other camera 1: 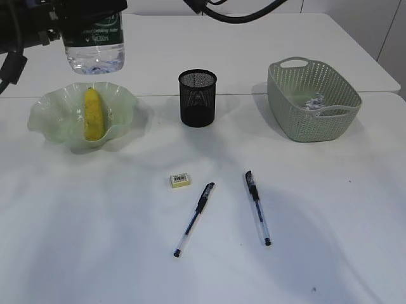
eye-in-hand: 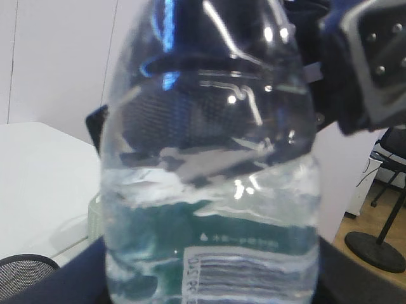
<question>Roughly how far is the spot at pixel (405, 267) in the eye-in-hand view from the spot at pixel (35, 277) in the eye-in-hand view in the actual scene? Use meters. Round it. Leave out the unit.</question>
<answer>2.37</answer>
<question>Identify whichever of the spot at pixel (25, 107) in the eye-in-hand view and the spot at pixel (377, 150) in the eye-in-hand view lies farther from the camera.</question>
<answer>spot at pixel (377, 150) in the eye-in-hand view</answer>
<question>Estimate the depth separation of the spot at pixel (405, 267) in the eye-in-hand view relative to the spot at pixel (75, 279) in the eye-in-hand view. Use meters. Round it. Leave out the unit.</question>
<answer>1.99</answer>
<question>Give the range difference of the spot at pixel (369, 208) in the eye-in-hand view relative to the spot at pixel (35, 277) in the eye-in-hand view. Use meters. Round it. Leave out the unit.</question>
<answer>2.63</answer>
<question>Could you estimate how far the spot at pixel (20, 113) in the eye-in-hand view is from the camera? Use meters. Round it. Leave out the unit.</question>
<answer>1.04</answer>
